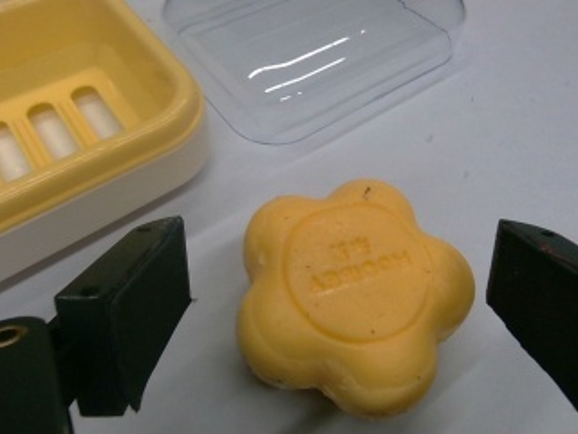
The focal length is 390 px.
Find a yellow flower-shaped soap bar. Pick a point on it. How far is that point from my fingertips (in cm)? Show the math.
Where the fingertips would meet: at (333, 243), depth ~ 11.4 cm
Yellow flower-shaped soap bar: at (360, 295), depth ~ 9.3 cm
Forward = object depth - fingertip depth = 9.3 - 11.4 = -2.1 cm
Right of the fingertips ~ 0.5 cm
Down from the fingertips ~ 1.1 cm
Total distance = sqrt(forward**2 + right**2 + down**2) = sqrt((-2.1)**2 + 0.5**2 + 1.1**2) = 2.4 cm
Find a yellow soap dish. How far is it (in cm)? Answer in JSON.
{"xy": [62, 102], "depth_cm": 15.6}
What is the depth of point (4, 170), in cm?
14.1
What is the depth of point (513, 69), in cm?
19.7
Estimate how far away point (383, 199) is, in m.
0.11
